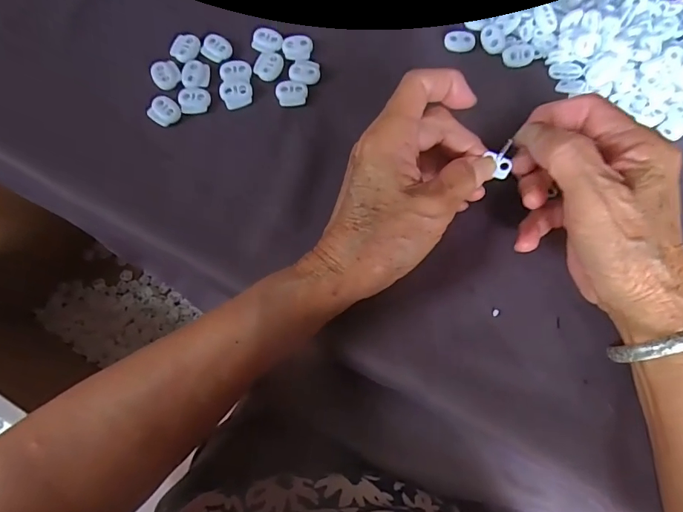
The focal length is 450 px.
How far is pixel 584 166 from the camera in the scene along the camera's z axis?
222mm

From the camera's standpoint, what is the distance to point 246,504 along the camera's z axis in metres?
0.294

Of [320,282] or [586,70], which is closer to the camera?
[320,282]

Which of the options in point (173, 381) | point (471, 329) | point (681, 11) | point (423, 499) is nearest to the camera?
point (173, 381)

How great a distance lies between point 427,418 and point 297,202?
0.567 feet

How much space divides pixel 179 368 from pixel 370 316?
112 millimetres

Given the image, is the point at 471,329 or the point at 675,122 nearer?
the point at 471,329

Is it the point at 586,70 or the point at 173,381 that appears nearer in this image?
the point at 173,381

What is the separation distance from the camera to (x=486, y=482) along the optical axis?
309 mm

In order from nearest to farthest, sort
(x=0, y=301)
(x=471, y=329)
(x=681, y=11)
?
(x=471, y=329) < (x=681, y=11) < (x=0, y=301)

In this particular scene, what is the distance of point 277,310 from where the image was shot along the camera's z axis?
0.760 ft

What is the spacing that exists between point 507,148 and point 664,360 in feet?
0.454

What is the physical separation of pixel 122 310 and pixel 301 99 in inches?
25.13

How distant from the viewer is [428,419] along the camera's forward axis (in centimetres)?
31.2

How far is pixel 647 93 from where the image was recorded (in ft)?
1.042

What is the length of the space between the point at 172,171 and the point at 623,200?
10.71 inches

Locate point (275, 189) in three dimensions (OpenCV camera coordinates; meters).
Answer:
(-0.044, -0.044, 0.300)

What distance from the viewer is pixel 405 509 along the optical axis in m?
0.291

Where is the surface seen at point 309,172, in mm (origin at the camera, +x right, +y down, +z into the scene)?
(-22, -56, 302)

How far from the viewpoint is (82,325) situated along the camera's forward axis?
80.2 centimetres

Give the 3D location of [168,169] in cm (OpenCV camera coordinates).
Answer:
(-12.0, -6.0, 31.4)

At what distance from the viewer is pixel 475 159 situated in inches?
10.46

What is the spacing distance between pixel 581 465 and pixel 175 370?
23.1 centimetres
